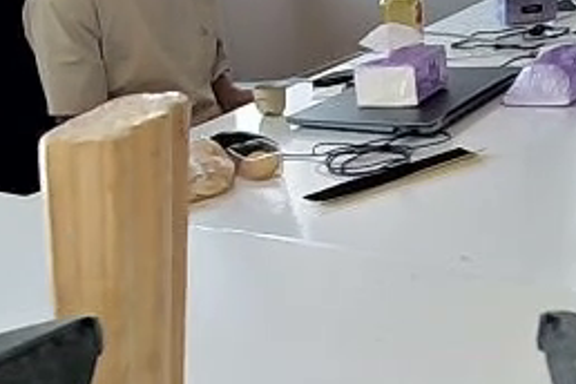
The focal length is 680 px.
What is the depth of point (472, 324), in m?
0.465
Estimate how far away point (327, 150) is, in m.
0.830
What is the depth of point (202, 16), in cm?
135.9
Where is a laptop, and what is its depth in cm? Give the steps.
Location: (474, 85)
Edges: (308, 127), (505, 88)
Apparent size = sqrt((505 - 308)^2 + (127 - 88)^2) = 201 px
True size ≈ 29.2 cm
Depth = focal length * true size / apparent size = 680 * 29.2 / 201 = 98.8 cm
